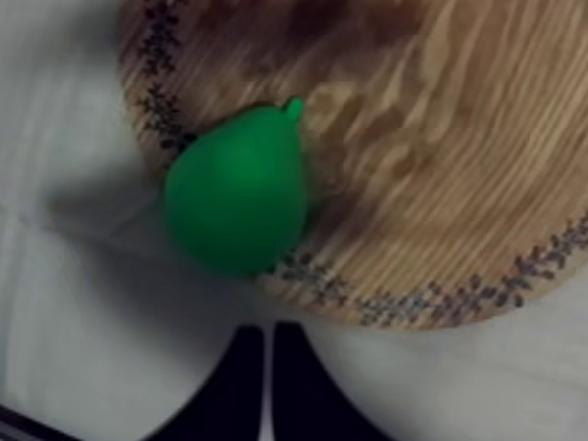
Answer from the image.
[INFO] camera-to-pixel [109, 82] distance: 288 millimetres
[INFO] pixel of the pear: [236, 213]
